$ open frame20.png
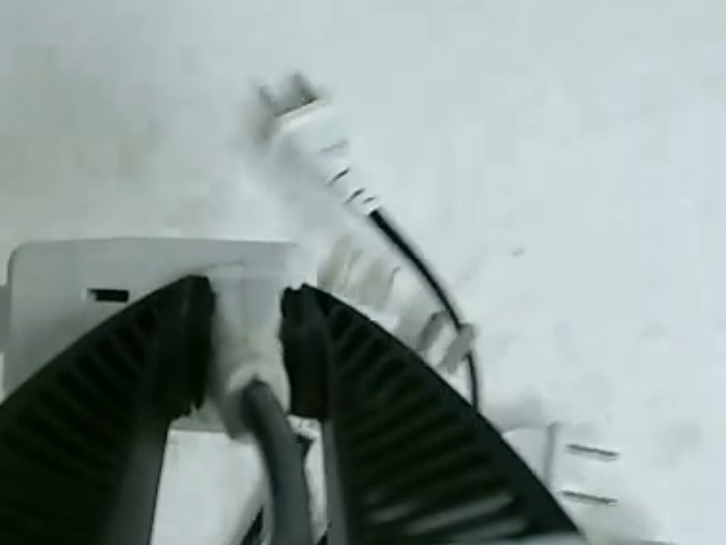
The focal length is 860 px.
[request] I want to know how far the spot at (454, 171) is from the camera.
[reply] Approximately 275 millimeters
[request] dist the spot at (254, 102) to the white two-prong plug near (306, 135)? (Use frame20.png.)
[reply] Approximately 26 millimeters
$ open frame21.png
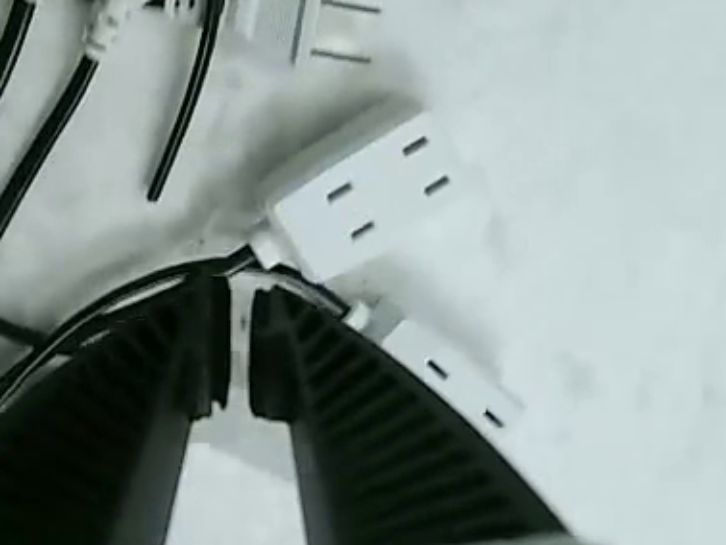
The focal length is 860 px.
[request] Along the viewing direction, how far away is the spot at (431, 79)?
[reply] Approximately 227 millimeters
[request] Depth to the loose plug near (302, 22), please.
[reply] Approximately 205 millimeters
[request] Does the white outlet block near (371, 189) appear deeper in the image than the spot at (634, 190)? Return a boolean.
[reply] False
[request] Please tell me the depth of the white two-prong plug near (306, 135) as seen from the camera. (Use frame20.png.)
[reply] Approximately 256 millimeters
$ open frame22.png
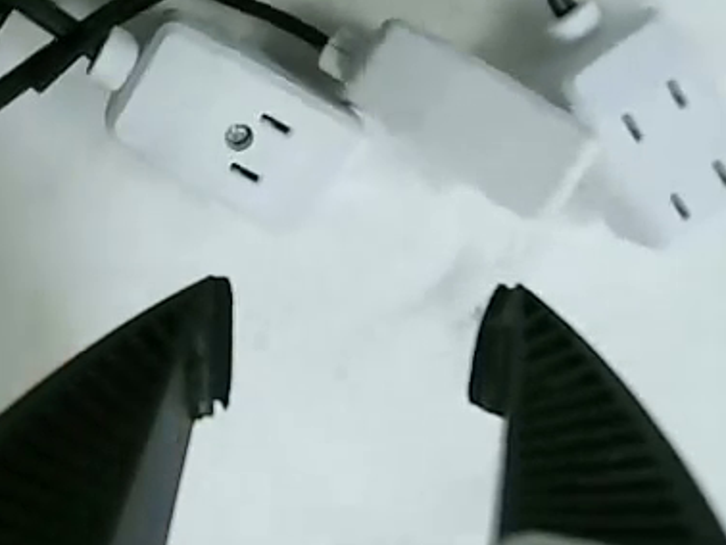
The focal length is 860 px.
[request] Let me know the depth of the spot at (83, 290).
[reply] Approximately 199 millimeters
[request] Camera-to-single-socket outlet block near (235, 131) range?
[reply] Approximately 174 millimeters
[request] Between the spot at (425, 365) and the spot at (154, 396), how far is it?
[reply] Approximately 124 millimeters
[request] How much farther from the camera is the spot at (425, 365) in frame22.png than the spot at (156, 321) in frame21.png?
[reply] 101 millimeters
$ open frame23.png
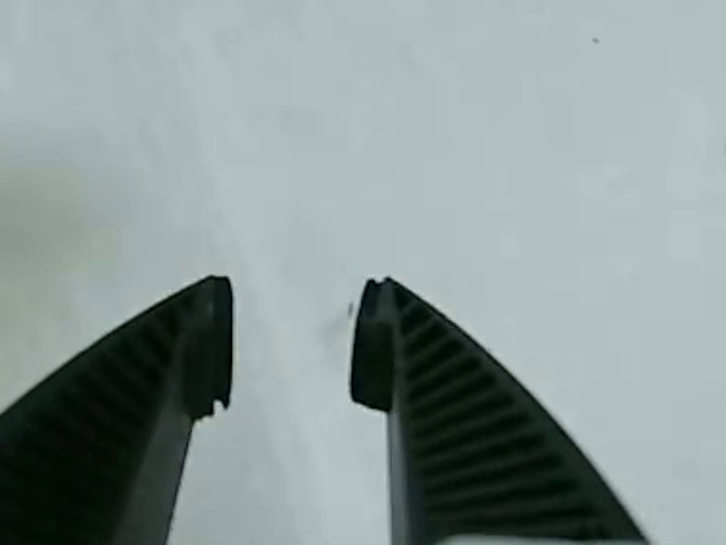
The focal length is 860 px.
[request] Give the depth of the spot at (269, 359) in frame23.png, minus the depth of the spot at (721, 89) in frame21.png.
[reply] -33 millimeters
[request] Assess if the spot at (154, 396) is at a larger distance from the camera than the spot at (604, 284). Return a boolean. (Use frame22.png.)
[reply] False
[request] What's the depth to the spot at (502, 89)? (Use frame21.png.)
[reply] Approximately 230 millimeters
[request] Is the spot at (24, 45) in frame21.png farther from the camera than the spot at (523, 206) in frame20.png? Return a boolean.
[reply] False
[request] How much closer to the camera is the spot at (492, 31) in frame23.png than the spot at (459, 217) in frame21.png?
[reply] 35 millimeters
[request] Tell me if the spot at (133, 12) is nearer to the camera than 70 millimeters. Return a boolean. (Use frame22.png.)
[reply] False
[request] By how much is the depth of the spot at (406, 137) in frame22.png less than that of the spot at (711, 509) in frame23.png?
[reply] 60 millimeters
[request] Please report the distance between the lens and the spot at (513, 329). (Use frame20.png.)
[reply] Approximately 266 millimeters
